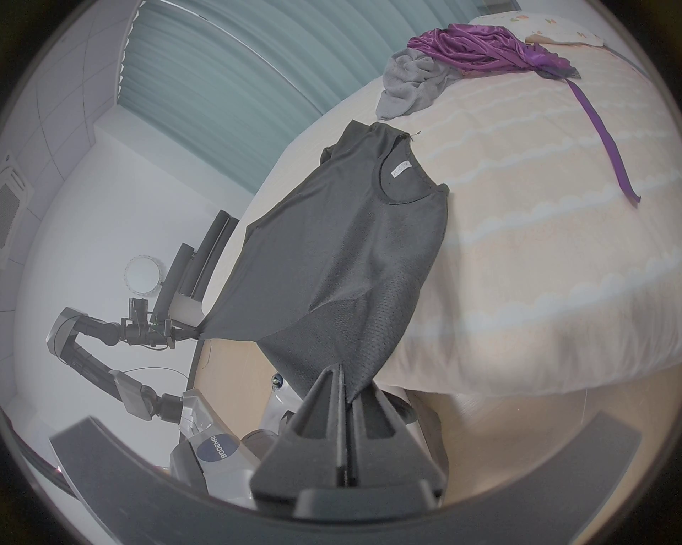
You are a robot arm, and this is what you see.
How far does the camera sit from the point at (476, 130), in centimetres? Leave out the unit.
17.4
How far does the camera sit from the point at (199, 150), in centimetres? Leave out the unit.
167.3
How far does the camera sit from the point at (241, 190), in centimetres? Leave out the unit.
227.1
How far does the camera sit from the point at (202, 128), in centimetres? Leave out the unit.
141.5
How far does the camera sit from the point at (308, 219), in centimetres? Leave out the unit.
36.2
